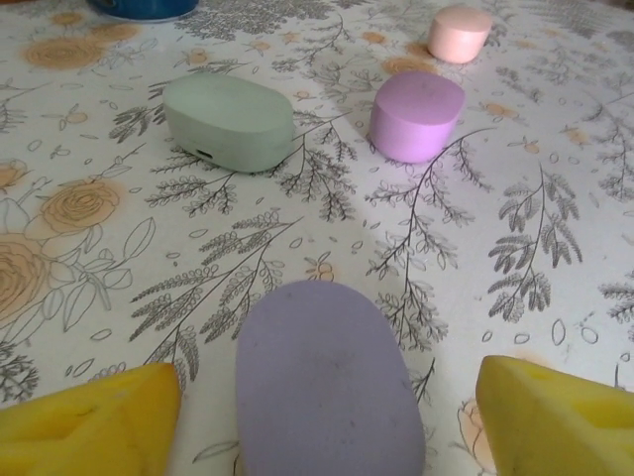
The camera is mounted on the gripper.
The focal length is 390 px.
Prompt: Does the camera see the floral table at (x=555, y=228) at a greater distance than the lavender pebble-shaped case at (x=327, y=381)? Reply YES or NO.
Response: YES

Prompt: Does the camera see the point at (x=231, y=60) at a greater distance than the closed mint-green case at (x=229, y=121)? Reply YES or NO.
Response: YES

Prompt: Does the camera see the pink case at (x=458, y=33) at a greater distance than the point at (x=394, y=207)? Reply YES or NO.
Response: YES

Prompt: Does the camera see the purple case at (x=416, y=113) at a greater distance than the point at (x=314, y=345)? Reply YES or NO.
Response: YES

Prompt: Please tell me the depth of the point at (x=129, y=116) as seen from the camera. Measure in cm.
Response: About 19.3 centimeters

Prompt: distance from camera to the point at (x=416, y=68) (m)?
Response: About 0.270 meters

